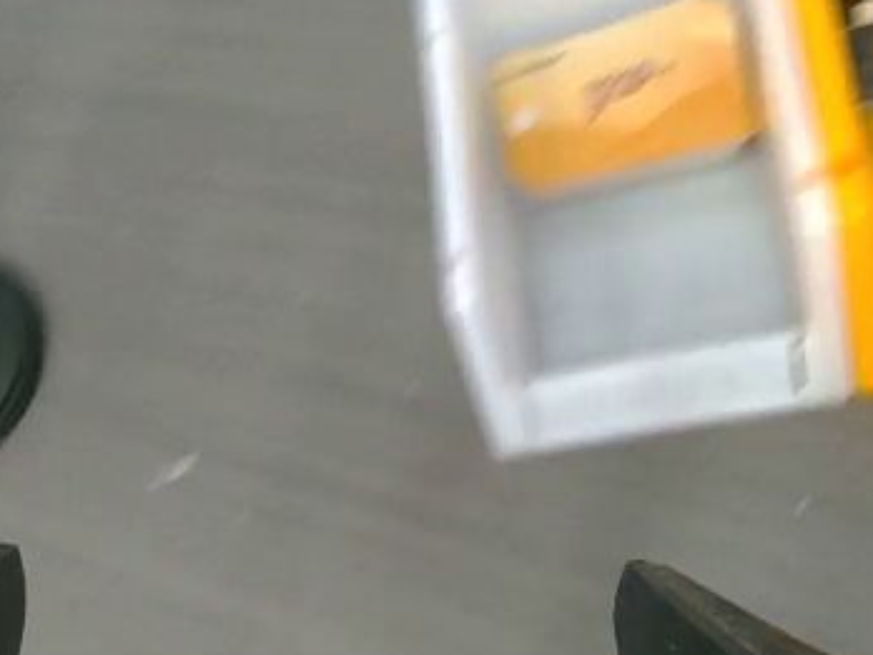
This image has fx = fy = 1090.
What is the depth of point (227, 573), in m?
0.458
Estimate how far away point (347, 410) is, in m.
0.455
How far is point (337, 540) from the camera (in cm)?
44.3
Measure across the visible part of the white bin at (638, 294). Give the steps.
True size ≈ 12.3 cm
Opposite edges: (433, 189), (817, 124)
Size in pixels = √((817 - 433)² + (189 - 124)²) = 389 px
